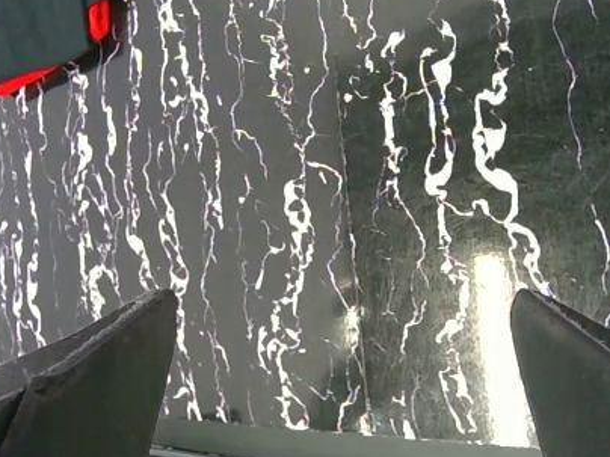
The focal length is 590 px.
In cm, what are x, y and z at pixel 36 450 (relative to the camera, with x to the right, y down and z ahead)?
(-3.8, 3.2, 8.7)

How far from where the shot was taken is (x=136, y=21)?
0.621 metres

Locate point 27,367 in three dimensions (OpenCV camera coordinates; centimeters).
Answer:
(-4.5, 2.3, 9.9)

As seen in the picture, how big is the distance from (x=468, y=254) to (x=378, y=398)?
131 millimetres

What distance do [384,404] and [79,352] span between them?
0.358 m

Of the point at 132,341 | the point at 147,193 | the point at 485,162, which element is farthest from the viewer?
the point at 147,193

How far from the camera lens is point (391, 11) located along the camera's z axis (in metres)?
0.428

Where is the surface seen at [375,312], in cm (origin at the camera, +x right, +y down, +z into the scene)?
(5.3, 6.3, 43.8)

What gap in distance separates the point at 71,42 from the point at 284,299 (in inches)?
15.28

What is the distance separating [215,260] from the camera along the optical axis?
547 millimetres

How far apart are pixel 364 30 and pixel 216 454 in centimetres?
39.3

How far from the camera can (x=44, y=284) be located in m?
0.737

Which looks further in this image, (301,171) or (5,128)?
(5,128)

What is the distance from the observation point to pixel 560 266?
352mm

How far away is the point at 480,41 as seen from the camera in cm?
38.5

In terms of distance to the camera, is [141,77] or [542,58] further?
[141,77]

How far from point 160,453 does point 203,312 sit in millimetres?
156

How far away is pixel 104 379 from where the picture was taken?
110mm

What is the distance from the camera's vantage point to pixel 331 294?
463mm

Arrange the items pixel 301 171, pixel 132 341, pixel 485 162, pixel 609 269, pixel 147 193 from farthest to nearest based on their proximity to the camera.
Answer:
1. pixel 147 193
2. pixel 301 171
3. pixel 485 162
4. pixel 609 269
5. pixel 132 341

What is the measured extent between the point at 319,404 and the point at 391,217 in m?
0.163

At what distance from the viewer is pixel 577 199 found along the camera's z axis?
13.62 inches

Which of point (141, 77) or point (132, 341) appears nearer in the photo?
point (132, 341)
